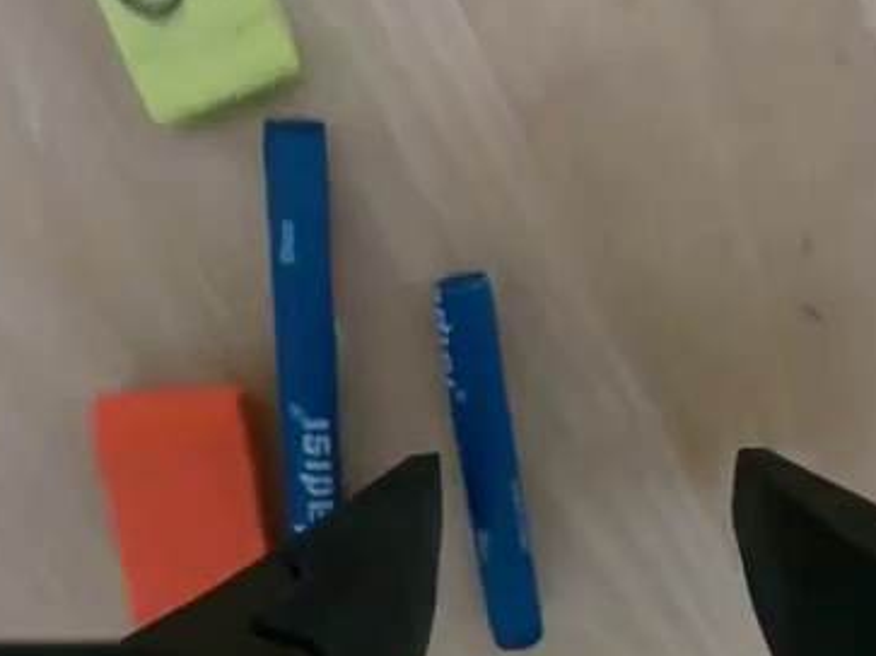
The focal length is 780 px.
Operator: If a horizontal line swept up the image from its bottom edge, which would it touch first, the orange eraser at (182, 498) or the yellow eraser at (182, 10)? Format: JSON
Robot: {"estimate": "the orange eraser"}
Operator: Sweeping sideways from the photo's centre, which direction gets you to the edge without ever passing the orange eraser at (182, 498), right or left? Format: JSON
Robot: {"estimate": "right"}
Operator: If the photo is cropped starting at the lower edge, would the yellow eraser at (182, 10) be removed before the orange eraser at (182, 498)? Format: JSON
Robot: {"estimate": "no"}
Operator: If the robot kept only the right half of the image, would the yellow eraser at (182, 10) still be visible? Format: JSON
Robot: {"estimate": "no"}
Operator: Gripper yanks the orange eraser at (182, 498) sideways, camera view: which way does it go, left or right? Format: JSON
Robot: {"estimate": "right"}
